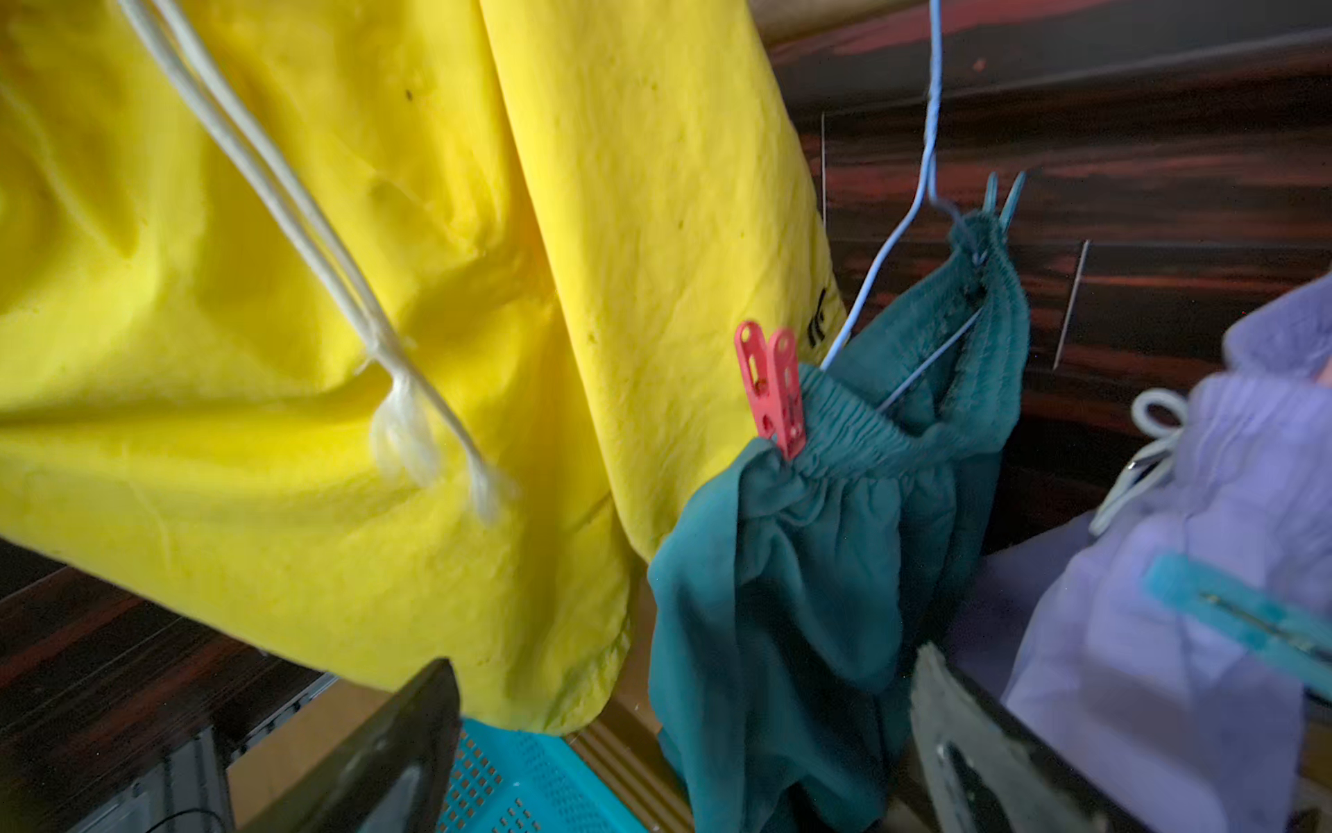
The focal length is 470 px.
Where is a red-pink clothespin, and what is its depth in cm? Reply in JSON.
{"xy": [770, 391], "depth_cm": 18.1}
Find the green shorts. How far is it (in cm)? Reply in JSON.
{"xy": [794, 577], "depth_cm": 21.8}
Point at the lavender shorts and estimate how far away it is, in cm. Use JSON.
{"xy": [1189, 505], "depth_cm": 13.3}
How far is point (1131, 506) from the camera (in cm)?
15.7
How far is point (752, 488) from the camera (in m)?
0.184
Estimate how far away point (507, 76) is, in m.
0.139
